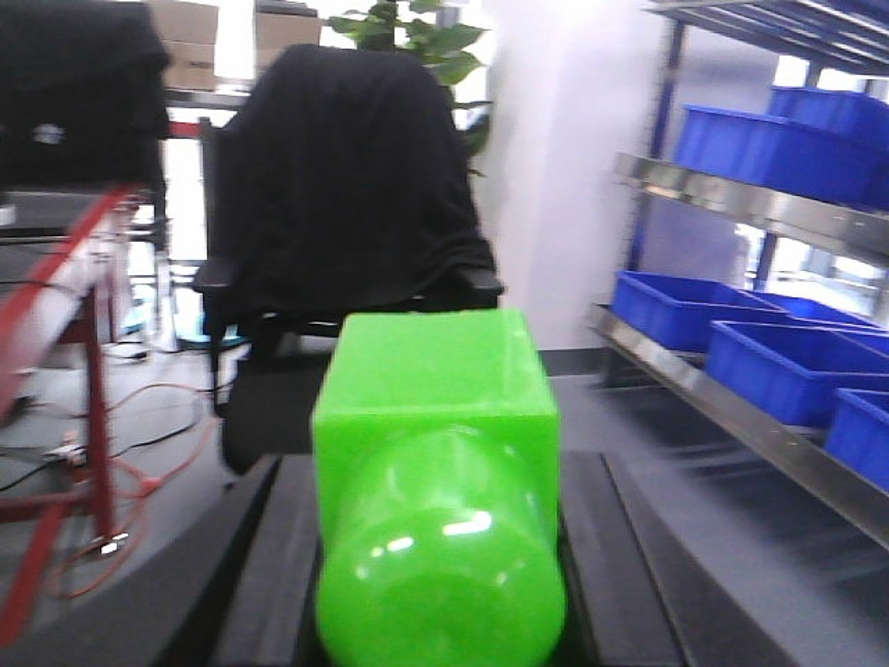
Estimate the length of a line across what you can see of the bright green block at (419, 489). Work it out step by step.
Physical size ≈ 3.0 cm
Endpoints: (318, 492), (558, 486)
Size in the image = √((558 - 318)² + (492 - 486)²) = 240 px
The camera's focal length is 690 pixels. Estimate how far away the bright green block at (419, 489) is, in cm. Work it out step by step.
Depth = focal length × physical size / size in the image = 690 × 3.0 / 240 = 8.6 cm
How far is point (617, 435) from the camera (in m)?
2.257
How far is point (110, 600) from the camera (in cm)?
7.1
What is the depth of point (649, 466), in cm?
210.3
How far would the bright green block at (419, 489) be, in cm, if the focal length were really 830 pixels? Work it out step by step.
Depth = focal length × physical size / size in the image = 830 × 3.0 / 240 = 10.4 cm
